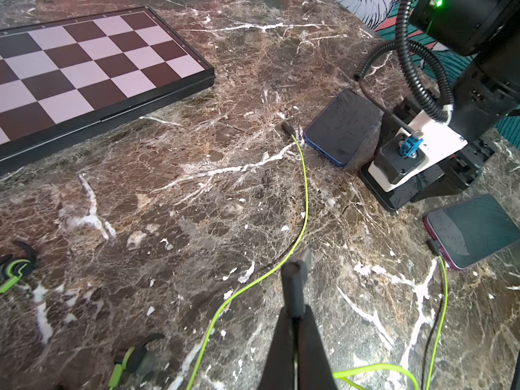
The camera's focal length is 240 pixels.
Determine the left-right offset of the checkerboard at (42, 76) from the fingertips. 24.9 cm left
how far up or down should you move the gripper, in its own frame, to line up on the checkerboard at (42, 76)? 6.7 cm up
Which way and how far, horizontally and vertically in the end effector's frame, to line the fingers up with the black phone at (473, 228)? 23.8 cm right / 11.3 cm down
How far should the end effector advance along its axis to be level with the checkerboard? 19.2 cm
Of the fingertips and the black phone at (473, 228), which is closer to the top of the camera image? the black phone at (473, 228)
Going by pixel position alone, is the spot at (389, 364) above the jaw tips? no
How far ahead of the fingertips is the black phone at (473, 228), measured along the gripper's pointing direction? 20.0 cm
